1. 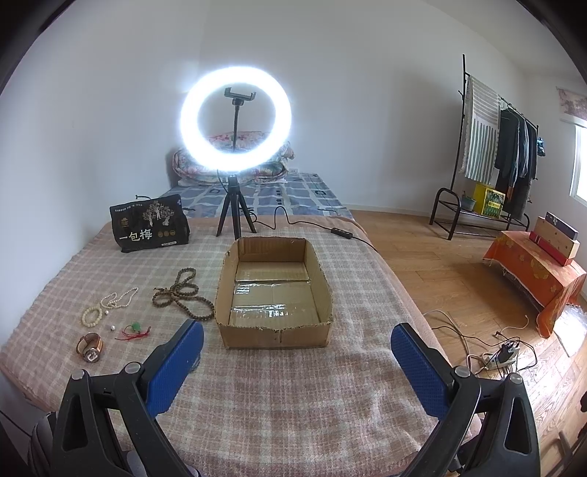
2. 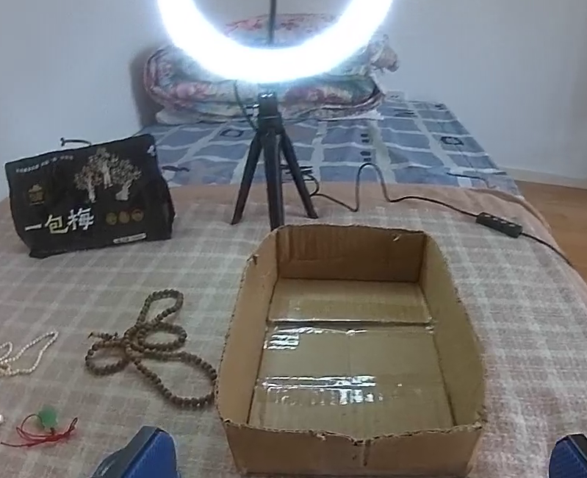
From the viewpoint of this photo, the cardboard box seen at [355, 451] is 24.0 cm away.
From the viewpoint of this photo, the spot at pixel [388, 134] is 116.9 cm away.
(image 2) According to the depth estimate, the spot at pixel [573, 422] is 28.9 cm from the camera.
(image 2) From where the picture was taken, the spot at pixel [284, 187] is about 77.1 cm away.
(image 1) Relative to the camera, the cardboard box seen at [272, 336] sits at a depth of 28.7 cm.
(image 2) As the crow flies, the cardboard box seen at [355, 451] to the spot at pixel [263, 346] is 17.0 cm.
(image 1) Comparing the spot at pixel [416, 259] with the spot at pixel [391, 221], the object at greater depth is the spot at pixel [391, 221].
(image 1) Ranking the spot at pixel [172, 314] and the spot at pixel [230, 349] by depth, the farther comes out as the spot at pixel [172, 314].
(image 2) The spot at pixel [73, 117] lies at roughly 101.6 cm from the camera.
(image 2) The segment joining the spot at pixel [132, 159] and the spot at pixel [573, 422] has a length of 57.8 cm.
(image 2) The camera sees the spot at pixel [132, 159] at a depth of 57.0 cm.
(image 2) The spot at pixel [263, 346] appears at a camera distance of 39.6 cm.
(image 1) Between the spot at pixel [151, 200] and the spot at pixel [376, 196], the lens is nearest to the spot at pixel [151, 200].
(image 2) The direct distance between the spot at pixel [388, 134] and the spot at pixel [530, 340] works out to 87.1 cm.
